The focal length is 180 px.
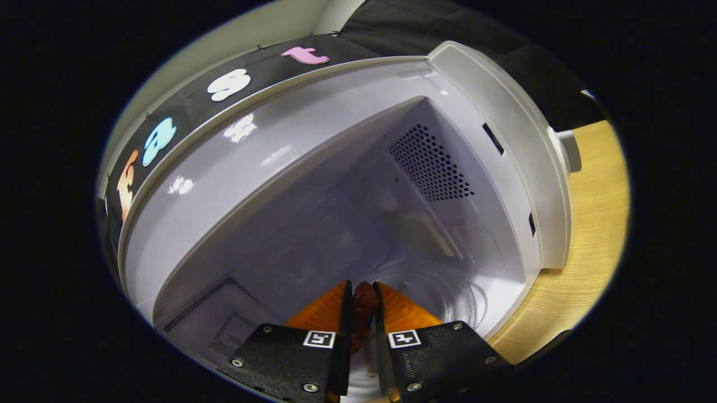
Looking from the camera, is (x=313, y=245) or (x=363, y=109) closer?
(x=363, y=109)

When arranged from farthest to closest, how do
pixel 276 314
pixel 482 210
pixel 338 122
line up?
pixel 276 314 > pixel 482 210 > pixel 338 122

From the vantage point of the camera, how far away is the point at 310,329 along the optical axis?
64 millimetres

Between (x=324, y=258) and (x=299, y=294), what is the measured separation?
3.07 inches

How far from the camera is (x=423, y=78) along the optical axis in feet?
0.20

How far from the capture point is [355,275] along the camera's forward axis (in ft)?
0.86

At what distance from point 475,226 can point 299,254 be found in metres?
0.22

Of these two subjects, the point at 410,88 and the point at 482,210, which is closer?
the point at 410,88

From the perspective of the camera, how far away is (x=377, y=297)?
0.345ft

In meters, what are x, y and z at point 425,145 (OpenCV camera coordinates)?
(0.037, -0.040, 0.091)

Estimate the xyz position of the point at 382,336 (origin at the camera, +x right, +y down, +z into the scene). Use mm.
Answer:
(11, 70, 63)

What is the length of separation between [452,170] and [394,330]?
0.10 metres

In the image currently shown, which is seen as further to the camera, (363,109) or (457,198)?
(457,198)

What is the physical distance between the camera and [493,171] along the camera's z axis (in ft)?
0.22

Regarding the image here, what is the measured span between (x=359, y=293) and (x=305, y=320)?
1.80 inches

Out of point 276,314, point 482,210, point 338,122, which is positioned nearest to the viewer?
point 338,122

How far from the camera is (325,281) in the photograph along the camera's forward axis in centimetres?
24.7

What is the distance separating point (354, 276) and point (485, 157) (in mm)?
256

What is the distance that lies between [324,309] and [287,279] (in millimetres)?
174

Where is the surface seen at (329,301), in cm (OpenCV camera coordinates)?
(-1.9, 6.7, 9.5)

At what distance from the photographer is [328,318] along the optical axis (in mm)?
77

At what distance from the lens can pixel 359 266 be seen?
0.27 meters

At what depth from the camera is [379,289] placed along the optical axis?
0.380 ft
